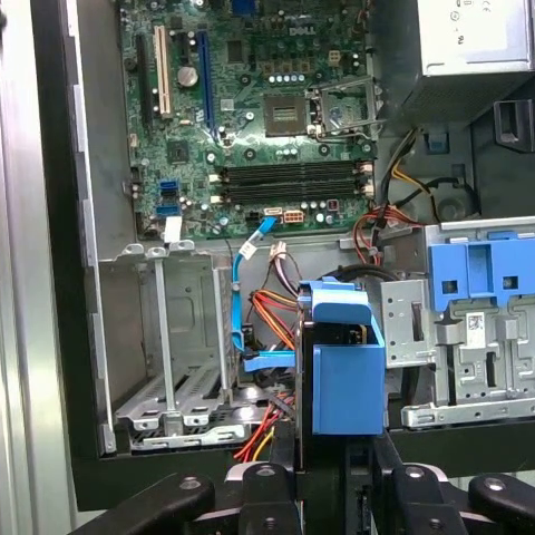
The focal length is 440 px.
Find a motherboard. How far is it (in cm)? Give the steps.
Location: (251, 95)
Endpoints: (128, 120), (376, 111)
Size in pixels = √((376 - 128)² + (120 - 111)²) = 248 px
True size ≈ 24.6 cm
Depth = focal length × true size / size in pixels = 440 × 24.6 / 248 = 43.6 cm
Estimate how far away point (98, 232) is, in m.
0.366
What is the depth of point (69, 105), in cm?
28.4
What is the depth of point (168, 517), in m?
0.093
